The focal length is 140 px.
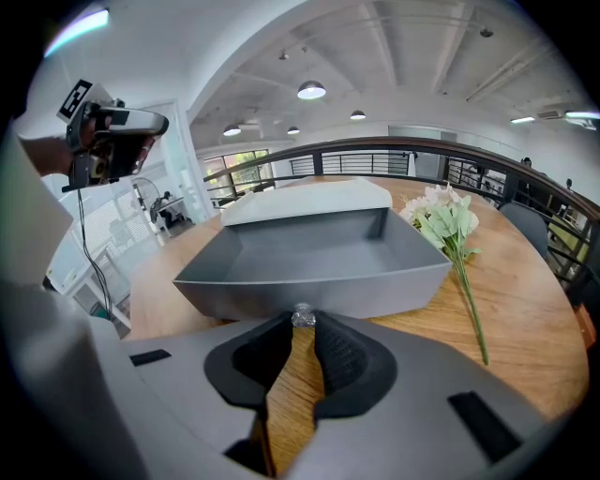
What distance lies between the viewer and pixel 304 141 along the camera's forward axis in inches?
215.97

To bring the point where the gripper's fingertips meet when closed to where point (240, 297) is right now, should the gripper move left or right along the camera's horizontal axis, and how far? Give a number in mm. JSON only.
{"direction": "left", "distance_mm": 47}

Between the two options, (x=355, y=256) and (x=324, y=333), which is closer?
(x=324, y=333)

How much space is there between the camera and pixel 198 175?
1.93 m

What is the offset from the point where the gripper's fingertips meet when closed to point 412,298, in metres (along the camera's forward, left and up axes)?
(0.001, -0.108, -0.001)

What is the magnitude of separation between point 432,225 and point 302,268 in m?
0.21

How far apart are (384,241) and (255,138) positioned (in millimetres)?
6279

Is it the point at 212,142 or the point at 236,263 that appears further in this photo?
the point at 212,142

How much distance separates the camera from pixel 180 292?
18.4cm

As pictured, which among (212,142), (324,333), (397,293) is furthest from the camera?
(212,142)

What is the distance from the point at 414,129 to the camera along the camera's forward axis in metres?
3.70

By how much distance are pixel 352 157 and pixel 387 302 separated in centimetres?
629.8

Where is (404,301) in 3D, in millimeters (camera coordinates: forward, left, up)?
(109, -94, -56)

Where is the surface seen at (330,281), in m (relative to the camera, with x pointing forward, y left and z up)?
(0.102, -0.020, -0.030)

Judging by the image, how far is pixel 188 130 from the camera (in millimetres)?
1545

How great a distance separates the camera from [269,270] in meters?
0.18

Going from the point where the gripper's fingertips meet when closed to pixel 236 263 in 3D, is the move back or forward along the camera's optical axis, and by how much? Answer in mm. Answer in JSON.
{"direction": "forward", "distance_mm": 94}

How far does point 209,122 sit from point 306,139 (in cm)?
386.1

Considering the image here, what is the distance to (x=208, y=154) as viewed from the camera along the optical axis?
3733mm

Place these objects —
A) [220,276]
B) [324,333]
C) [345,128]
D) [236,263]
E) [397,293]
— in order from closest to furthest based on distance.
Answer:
1. [324,333]
2. [397,293]
3. [220,276]
4. [236,263]
5. [345,128]

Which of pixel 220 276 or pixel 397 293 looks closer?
pixel 397 293

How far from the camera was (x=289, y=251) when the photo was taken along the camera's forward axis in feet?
0.71

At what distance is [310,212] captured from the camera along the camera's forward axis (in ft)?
0.59

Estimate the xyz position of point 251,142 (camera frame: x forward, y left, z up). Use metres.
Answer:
(4.605, 1.981, 3.805)

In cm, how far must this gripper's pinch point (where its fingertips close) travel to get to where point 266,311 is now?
2.9

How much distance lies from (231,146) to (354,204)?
5.84 m

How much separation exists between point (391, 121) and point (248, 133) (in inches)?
213.27
